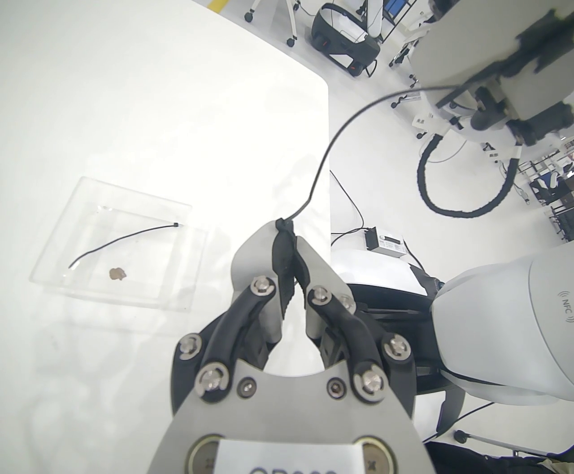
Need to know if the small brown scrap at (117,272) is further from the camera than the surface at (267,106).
no

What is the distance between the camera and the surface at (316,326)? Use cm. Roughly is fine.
I'd say 9 cm.

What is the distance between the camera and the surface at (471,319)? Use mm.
The camera is 343 mm from the surface at (471,319).

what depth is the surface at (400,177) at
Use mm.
It's 1776 mm away.

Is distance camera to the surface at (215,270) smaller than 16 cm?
no

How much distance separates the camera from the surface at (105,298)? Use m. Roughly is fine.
Close to 0.18 m.

